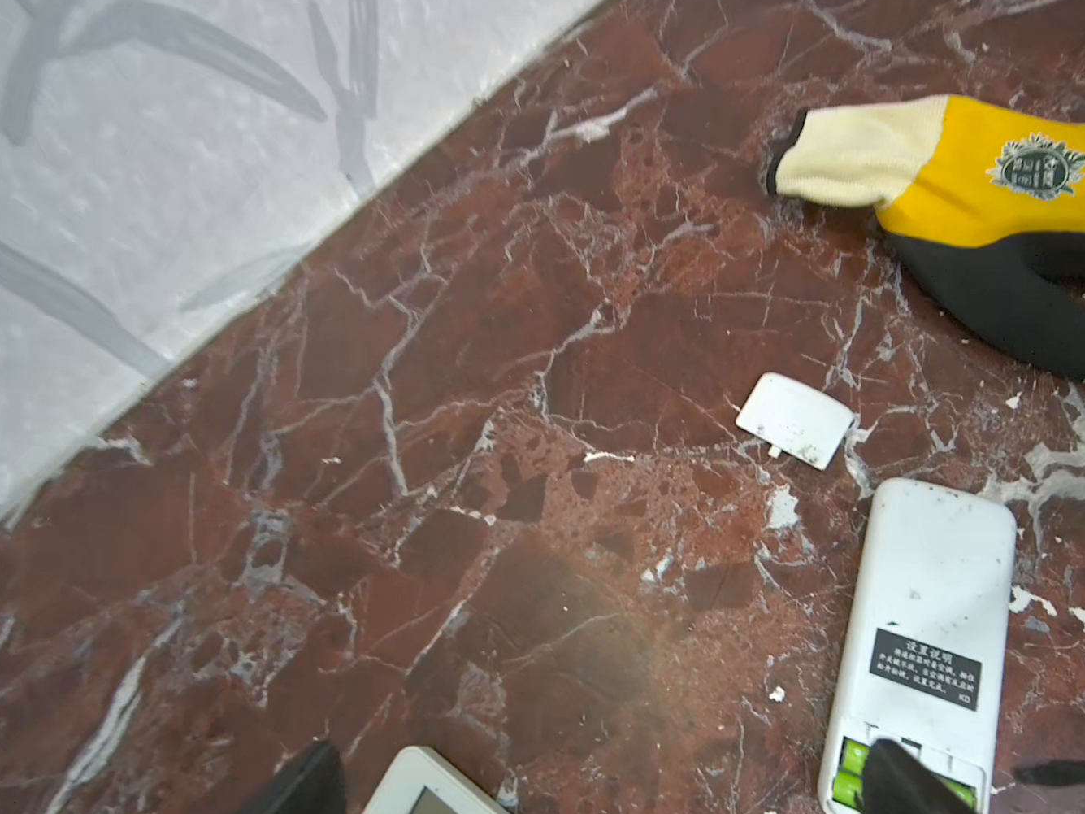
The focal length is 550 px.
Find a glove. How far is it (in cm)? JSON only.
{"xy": [1049, 205], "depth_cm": 26.2}
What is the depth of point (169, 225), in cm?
37.3
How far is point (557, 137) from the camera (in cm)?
40.1
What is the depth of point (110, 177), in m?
0.34
